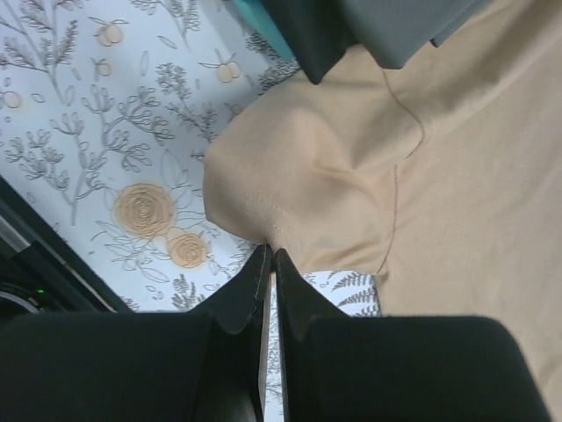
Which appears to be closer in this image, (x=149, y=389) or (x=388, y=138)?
(x=149, y=389)

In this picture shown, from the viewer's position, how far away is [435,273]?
0.270 m

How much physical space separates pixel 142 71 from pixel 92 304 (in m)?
0.165

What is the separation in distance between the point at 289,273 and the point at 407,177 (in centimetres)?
17.3

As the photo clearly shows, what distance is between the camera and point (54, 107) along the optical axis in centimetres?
20.1

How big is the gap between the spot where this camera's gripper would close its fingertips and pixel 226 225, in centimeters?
4.9

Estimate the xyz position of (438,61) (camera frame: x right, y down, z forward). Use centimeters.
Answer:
(10.7, -9.9, 22.2)

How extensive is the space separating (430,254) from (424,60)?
0.139 m

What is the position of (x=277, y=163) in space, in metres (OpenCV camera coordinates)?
(0.002, -0.029, 0.199)

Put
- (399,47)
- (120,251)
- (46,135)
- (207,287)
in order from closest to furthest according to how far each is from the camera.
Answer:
(399,47)
(46,135)
(120,251)
(207,287)

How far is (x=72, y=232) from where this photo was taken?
0.227 meters

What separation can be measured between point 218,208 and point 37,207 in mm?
123

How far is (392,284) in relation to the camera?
27.0cm

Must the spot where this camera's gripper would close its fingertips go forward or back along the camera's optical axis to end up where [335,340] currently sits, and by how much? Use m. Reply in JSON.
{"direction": "back", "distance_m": 0.117}

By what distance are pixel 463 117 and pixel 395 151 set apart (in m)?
0.053

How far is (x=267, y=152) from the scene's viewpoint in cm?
19.6

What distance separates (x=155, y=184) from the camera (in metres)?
0.227

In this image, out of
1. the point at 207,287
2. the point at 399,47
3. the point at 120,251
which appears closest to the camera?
the point at 399,47

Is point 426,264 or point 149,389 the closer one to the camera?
point 149,389

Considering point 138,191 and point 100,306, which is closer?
point 138,191

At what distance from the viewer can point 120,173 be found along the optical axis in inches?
8.69

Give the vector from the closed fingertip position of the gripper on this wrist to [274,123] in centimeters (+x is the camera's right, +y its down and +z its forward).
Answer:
(0.2, -7.0, 4.7)

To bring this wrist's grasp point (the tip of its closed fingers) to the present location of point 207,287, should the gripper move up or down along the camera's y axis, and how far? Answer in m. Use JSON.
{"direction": "down", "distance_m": 0.037}

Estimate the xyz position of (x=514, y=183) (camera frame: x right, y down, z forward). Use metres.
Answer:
(0.191, -0.025, 0.271)

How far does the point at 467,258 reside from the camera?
271mm

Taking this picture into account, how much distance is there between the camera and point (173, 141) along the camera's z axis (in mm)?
220

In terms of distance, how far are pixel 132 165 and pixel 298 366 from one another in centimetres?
20.1
